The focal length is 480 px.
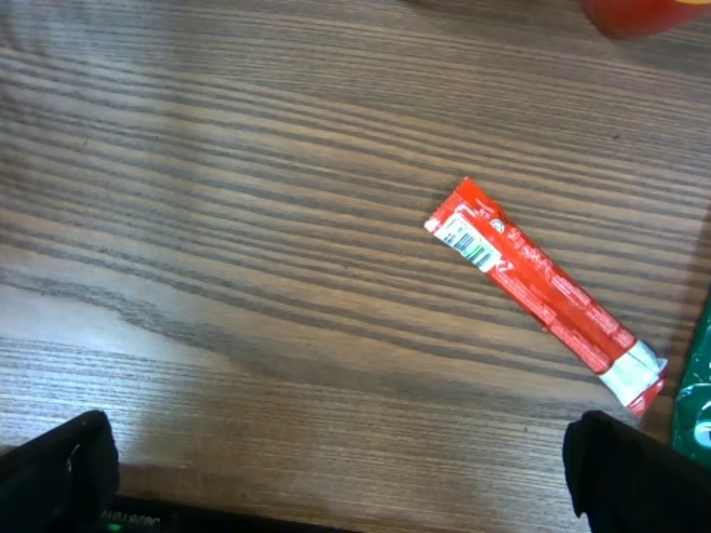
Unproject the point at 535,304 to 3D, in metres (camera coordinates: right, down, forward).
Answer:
(0.092, 0.019, 0.248)

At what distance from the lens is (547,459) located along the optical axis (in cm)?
26.5

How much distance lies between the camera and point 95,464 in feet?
0.287

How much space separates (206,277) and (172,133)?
7.6cm

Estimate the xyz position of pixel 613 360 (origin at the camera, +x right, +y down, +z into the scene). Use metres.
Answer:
(0.133, 0.048, 0.247)

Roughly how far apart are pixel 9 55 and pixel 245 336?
0.186 m

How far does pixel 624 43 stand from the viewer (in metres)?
0.239

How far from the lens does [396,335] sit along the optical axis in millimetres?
256

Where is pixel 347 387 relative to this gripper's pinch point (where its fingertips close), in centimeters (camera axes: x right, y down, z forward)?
(-0.2, 3.1, 16.5)

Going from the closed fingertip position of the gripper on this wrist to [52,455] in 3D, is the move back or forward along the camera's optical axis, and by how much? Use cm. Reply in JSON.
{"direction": "back", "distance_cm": 2.0}

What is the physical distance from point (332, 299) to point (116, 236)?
0.389ft

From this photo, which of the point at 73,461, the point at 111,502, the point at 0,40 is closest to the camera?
the point at 73,461

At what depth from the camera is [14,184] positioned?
0.247 m

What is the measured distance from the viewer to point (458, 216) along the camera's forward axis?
9.68 inches

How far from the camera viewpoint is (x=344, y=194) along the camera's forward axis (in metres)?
0.248

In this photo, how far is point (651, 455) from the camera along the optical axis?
0.075m

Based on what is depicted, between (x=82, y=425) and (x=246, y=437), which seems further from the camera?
(x=246, y=437)

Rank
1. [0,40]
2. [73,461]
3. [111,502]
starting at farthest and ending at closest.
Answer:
1. [111,502]
2. [0,40]
3. [73,461]

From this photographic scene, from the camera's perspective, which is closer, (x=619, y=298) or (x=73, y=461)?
(x=73, y=461)

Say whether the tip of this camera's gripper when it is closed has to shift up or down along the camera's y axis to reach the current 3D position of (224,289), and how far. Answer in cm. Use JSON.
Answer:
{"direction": "up", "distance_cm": 2.2}

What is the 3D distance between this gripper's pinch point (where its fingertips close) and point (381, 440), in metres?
0.180

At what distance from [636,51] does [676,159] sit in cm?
5.8

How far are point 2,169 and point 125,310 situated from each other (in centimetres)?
9.6

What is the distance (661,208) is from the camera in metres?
0.248

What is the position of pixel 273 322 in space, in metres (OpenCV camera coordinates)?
(-0.044, 0.029, 0.256)

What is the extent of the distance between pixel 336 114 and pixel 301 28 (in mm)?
45
